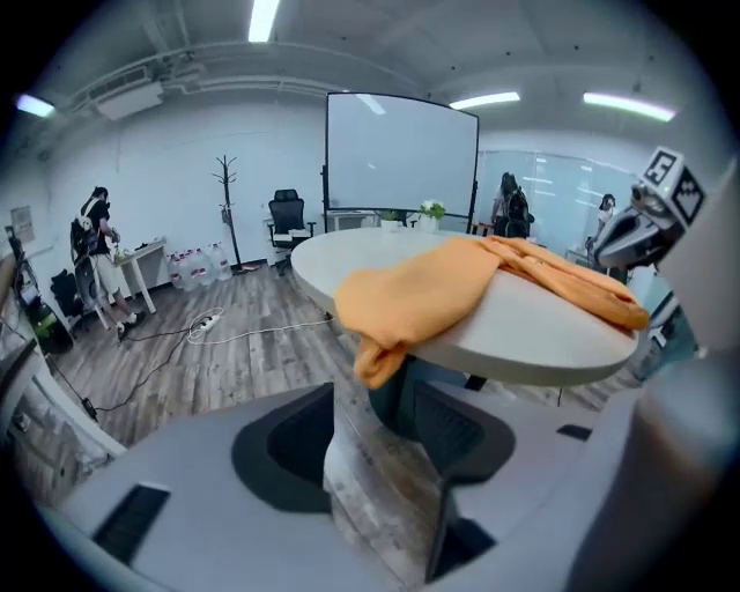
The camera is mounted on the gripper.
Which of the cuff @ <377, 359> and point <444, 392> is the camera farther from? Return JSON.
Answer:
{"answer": "cuff @ <377, 359>"}
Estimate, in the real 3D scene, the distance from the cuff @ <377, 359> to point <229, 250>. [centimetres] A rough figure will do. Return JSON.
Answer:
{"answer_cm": 307}
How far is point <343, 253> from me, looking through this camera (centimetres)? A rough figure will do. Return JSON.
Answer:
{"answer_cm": 32}
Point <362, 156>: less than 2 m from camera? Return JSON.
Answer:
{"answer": true}
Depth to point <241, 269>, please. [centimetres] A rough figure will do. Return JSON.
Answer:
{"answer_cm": 235}
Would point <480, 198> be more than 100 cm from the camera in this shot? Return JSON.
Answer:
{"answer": true}
